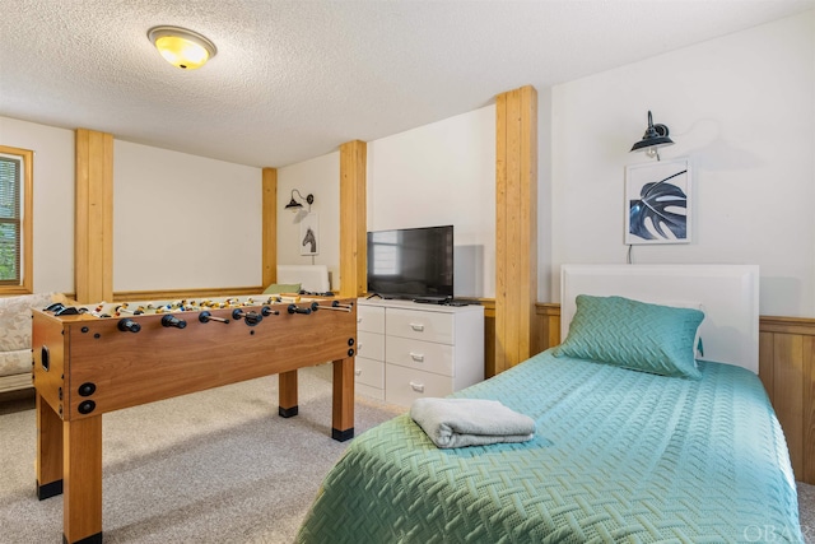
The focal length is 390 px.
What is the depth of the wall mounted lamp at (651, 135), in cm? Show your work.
Edge pixels: (650, 110), (632, 152)
Real span ≈ 28.0 cm
Apparent span = √((650 − 632)² + (152 − 110)²) = 46 px
Depth = focal length × real span ÷ apparent span = 390 × 28.0 ÷ 46 = 237.4 cm
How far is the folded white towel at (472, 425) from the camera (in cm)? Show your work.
Edge pixels: (411, 419), (534, 421)
Real span ≈ 37.4 cm
Apparent span = √((534 − 411)² + (421 − 419)²) = 123 px
Depth = focal length × real span ÷ apparent span = 390 × 37.4 ÷ 123 = 118.6 cm
